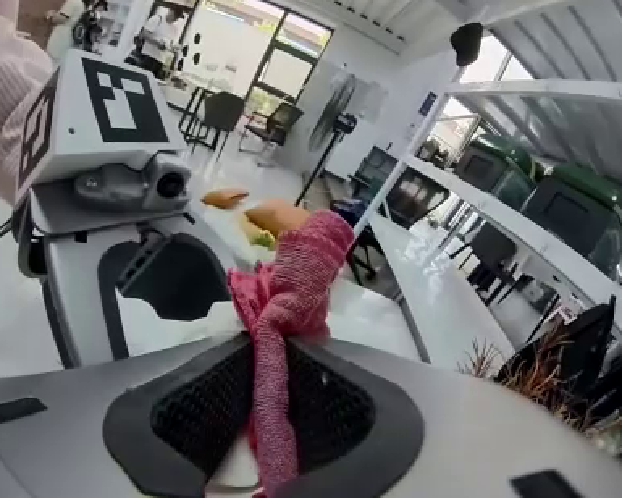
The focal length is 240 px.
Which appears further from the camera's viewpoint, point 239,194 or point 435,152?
point 435,152

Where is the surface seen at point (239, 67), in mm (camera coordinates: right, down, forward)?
(-1161, -3188, 3447)

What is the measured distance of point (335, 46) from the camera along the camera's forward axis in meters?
3.179

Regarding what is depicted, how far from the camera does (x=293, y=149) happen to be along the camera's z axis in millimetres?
3820

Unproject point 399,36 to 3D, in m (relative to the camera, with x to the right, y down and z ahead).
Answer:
(1.560, -3.279, 2.998)

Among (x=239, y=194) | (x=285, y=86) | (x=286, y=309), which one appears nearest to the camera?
(x=286, y=309)

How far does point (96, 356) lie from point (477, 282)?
3.030 m

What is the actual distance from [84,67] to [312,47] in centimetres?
464.1

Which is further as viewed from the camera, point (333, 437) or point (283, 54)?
point (283, 54)

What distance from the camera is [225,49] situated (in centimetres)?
327.6

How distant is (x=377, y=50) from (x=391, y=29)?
412 mm

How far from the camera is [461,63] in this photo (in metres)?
0.923

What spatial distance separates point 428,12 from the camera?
2010 mm

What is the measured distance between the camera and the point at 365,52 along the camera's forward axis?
3210 millimetres

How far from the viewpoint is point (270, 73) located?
356.3cm

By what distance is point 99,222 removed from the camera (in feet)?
0.283

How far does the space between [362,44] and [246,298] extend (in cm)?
455.4
